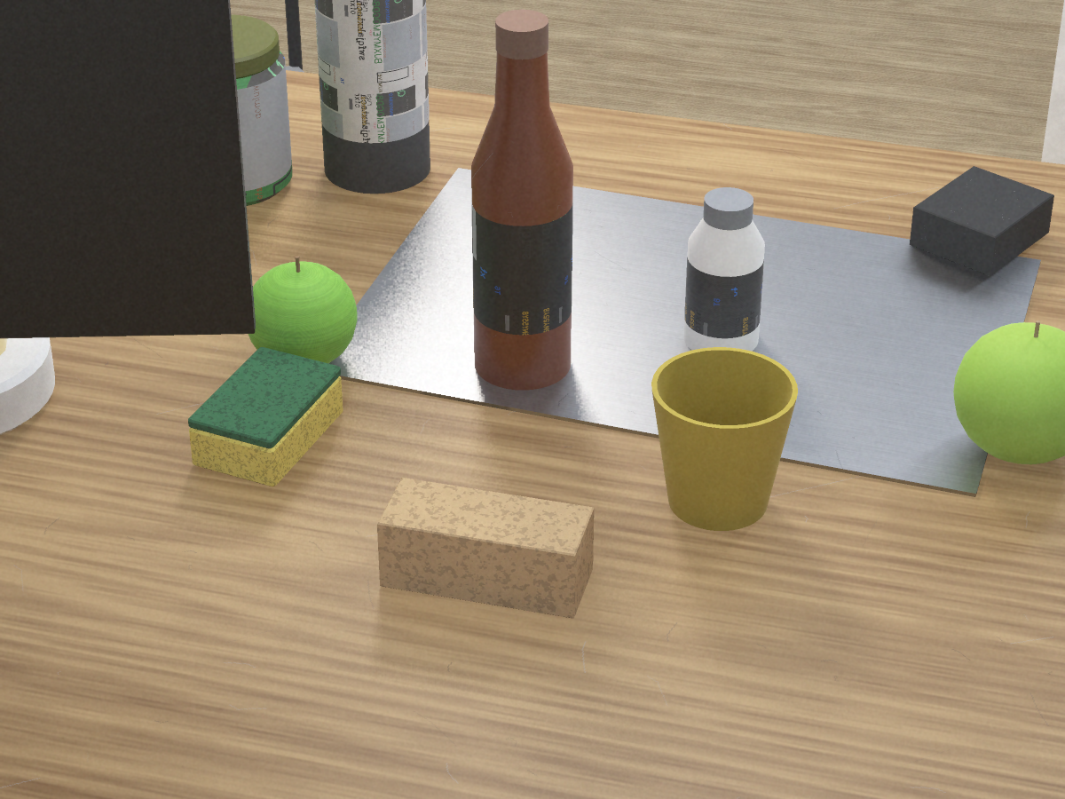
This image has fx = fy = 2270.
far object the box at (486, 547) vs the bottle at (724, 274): the bottle
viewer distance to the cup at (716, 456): 4.0 feet
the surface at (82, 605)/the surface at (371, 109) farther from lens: the surface at (371, 109)
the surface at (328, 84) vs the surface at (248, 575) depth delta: 1.1 feet
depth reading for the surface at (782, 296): 4.8 feet
